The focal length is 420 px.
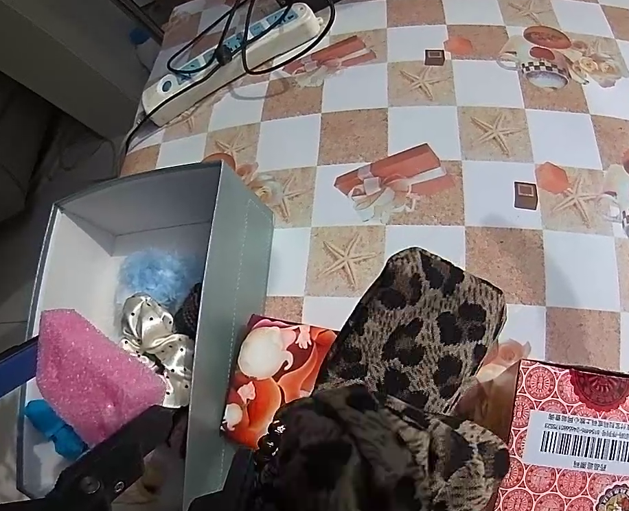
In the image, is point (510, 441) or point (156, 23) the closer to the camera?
point (510, 441)

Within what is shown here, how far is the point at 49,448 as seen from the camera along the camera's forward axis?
32.0cm

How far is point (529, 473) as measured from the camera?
13.6 cm

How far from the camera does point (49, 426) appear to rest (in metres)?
0.290

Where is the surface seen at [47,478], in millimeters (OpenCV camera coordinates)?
(-262, 202, 309)

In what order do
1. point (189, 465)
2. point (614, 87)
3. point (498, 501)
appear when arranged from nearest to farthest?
point (498, 501), point (189, 465), point (614, 87)

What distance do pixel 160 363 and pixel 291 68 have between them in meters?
0.346

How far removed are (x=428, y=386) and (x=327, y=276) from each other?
26.4 cm

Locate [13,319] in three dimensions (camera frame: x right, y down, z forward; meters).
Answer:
(-1.161, 0.182, 1.330)

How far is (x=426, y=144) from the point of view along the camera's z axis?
36.8 centimetres

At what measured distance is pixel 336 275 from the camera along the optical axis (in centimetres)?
35.3

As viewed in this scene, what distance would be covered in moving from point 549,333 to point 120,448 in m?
0.295

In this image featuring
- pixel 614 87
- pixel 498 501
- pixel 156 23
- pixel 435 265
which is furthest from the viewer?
pixel 156 23

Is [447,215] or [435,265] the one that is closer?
[435,265]

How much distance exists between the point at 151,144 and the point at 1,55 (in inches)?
37.07

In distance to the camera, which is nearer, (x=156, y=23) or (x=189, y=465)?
(x=189, y=465)

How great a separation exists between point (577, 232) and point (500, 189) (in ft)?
0.242

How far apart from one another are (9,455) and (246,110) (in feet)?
5.069

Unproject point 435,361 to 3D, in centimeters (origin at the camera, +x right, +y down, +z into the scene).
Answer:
(2.8, 2.4, 9.4)

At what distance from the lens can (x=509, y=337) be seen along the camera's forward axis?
29.3 centimetres

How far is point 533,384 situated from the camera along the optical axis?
0.149 meters

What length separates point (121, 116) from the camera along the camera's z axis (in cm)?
129.0

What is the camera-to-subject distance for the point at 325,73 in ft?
1.415
